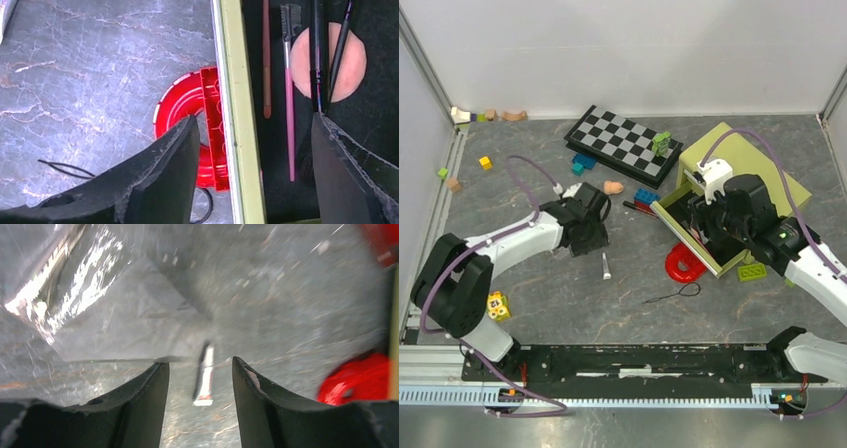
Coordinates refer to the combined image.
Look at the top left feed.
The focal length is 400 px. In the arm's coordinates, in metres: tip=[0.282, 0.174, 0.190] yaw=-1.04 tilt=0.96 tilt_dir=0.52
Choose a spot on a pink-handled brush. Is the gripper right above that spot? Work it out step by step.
Pink-handled brush: pixel (290, 125)
Where the gripper would land: (253, 119)
Offset right in the picture ≈ 0.028 m
Offset up in the picture ≈ -0.006 m
Picture right, in the arm's axes = (cos(yaw), sin(yaw)) = (cos(-1.04), sin(-1.04)) = (0.506, -0.862)
Picture up, in the arm's axes = (-sin(yaw), cos(yaw)) = (0.862, 0.506)
Move = offset right × picture right + offset up × picture up = 0.028 × (0.506, -0.862) + (-0.006) × (0.862, 0.506) = (0.009, -0.027) m
Goal = tip + move = (0.282, 0.174) + (0.009, -0.027) = (0.291, 0.147) m
Distance to move = √(0.009² + (-0.027)²) = 0.028 m
Lined up (within 0.02 m)? 0.028 ≥ 0.02, so no
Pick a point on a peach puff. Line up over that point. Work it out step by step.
Peach puff: pixel (353, 67)
Where the gripper would land: (253, 119)
Offset right in the picture ≈ 0.074 m
Offset up in the picture ≈ 0.037 m
Picture right, in the arm's axes = (cos(yaw), sin(yaw)) = (cos(-1.04), sin(-1.04)) = (0.506, -0.862)
Picture up, in the arm's axes = (-sin(yaw), cos(yaw)) = (0.862, 0.506)
Move = offset right × picture right + offset up × picture up = 0.074 × (0.506, -0.862) + 0.037 × (0.862, 0.506) = (0.069, -0.045) m
Goal = tip + move = (0.282, 0.174) + (0.069, -0.045) = (0.351, 0.129) m
Distance to move = √(0.069² + (-0.045)²) = 0.082 m
Lined up to begin with (within 0.02 m)? 0.082 ≥ 0.02, so no
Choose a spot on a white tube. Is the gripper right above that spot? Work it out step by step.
White tube: pixel (2, 4)
Where the gripper would land: (253, 119)
Offset right in the picture ≈ -0.203 m
Offset up in the picture ≈ 0.090 m
Picture right, in the arm's axes = (cos(yaw), sin(yaw)) = (cos(-1.04), sin(-1.04)) = (0.506, -0.862)
Picture up, in the arm's axes = (-sin(yaw), cos(yaw)) = (0.862, 0.506)
Move = offset right × picture right + offset up × picture up = -0.203 × (0.506, -0.862) + 0.090 × (0.862, 0.506) = (-0.025, 0.221) m
Goal = tip + move = (0.282, 0.174) + (-0.025, 0.221) = (0.257, 0.395) m
Distance to move = √((-0.025)² + 0.221²) = 0.222 m
Lined up (within 0.02 m)? 0.222 ≥ 0.02, so no
